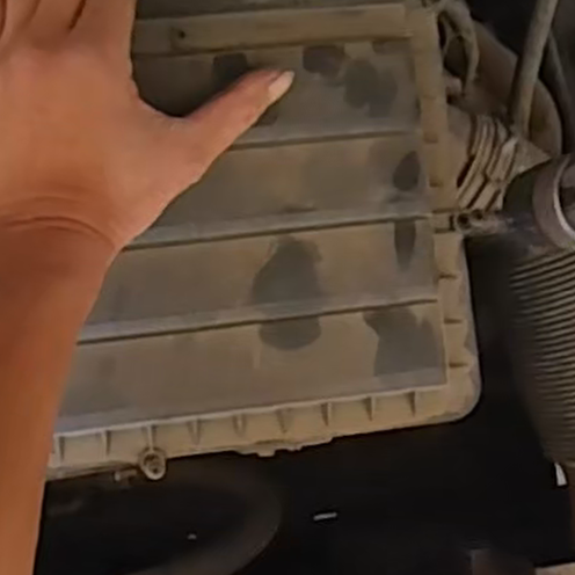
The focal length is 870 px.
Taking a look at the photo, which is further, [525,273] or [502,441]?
[502,441]

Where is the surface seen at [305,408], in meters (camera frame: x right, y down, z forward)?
(0.008, 0.062, 0.449)

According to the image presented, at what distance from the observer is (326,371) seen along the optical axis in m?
0.440

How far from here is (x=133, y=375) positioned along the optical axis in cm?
41.6

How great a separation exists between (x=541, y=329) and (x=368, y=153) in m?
0.165

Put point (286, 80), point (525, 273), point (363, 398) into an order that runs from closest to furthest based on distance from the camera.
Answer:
point (286, 80), point (363, 398), point (525, 273)

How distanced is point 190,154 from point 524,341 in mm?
253

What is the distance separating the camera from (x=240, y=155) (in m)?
0.414

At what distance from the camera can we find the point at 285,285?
0.430 m

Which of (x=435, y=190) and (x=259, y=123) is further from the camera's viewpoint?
(x=435, y=190)

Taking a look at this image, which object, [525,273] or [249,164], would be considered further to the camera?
[525,273]

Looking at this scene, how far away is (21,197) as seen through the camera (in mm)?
361

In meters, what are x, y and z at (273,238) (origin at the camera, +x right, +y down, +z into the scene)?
(-0.008, -0.024, 0.427)

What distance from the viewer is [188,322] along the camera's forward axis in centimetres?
42.1

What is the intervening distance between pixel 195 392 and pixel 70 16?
185 mm

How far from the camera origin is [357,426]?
18.13 inches

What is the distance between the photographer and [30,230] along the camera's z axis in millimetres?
343

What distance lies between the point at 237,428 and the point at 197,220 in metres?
0.108

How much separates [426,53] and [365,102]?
0.193 ft

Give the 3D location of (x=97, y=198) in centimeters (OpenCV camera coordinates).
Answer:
(-8.0, -3.7, 36.1)

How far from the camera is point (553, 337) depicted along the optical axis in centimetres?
52.3

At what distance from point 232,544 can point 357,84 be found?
12.15 inches

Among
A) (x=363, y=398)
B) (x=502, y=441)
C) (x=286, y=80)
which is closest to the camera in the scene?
(x=286, y=80)
